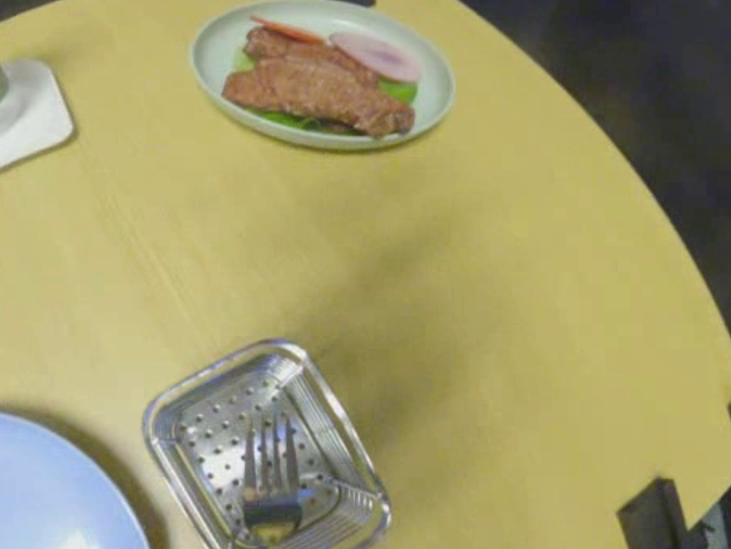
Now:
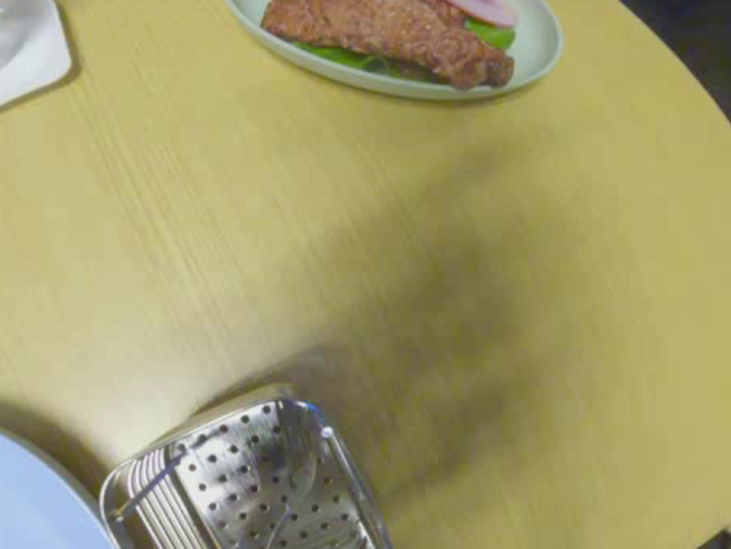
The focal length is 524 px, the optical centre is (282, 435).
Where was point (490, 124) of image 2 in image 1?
[401, 163]
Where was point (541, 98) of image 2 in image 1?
[441, 137]
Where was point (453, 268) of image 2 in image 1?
[384, 281]
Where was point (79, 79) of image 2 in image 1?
[78, 141]
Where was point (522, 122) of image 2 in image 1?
[427, 159]
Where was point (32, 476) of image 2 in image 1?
[54, 466]
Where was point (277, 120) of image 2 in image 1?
[238, 176]
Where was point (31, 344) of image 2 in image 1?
[48, 358]
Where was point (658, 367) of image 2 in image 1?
[565, 345]
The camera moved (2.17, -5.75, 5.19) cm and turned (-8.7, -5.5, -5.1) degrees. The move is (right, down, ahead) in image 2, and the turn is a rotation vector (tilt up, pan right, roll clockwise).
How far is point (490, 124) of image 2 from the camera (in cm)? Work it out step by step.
In image 1: (401, 163)
Lens distortion: too large to triangulate
Depth: about 23.1 cm
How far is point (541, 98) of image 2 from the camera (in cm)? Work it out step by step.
In image 1: (441, 137)
Lens distortion: too large to triangulate
Depth: about 22.7 cm
